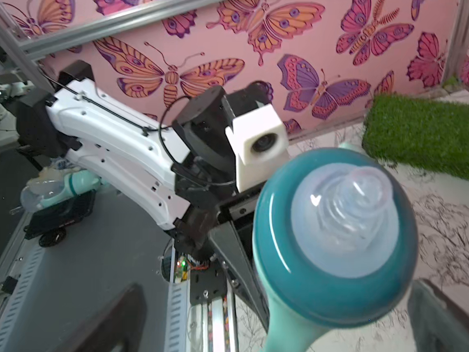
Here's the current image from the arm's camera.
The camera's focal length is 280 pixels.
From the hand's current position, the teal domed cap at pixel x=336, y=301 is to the right.
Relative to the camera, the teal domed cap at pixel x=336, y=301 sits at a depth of 9.3 cm.
